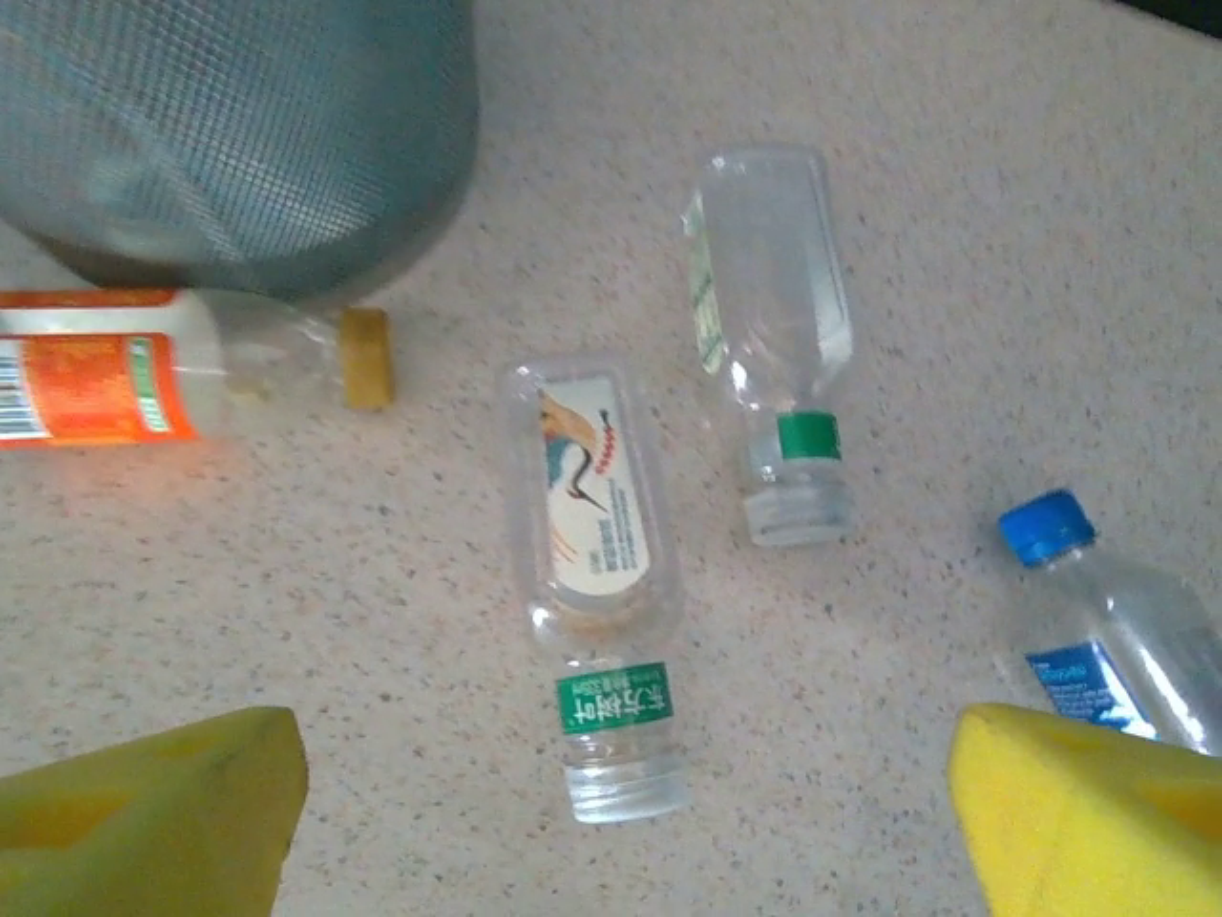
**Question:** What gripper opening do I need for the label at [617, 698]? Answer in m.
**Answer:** About 0.018 metres.

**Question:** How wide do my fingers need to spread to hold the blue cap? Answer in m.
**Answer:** About 0.029 metres.

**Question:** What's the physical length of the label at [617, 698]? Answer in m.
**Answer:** About 0.037 metres.

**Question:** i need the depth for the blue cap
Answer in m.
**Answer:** About 0.292 metres.

